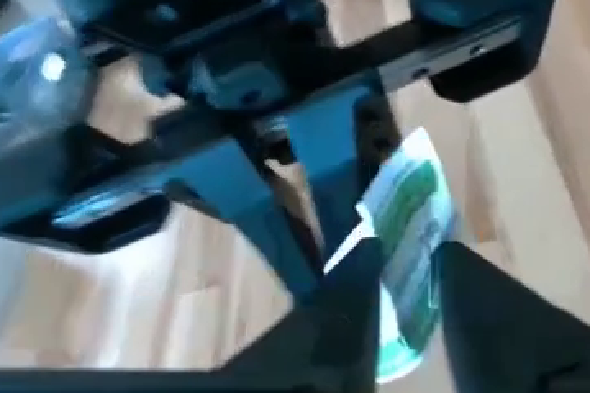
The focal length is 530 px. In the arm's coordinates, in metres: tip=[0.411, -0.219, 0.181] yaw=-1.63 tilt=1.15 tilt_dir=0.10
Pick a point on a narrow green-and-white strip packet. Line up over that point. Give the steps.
Narrow green-and-white strip packet: pixel (408, 246)
Going straight down, the gripper lands at: (418, 269)
Offset right in the picture ≈ 0.001 m
Offset up in the picture ≈ -0.003 m
Picture right, in the arm's axes = (cos(yaw), sin(yaw)) = (cos(-1.63), sin(-1.63)) = (-0.059, -0.998)
Picture up, in the arm's axes = (-sin(yaw), cos(yaw)) = (0.998, -0.059)
Move = offset right * picture right + offset up * picture up = 0.001 * (-0.059, -0.998) + (-0.003) * (0.998, -0.059) = (-0.003, -0.001) m
New position = tip + move = (0.411, -0.219) + (-0.003, -0.001) = (0.408, -0.220) m
Distance to move = sqrt((-0.003)^2 + (-0.001)^2) = 0.003 m
Already lined up (within 0.02 m)? 0.003 < 0.02, so yes
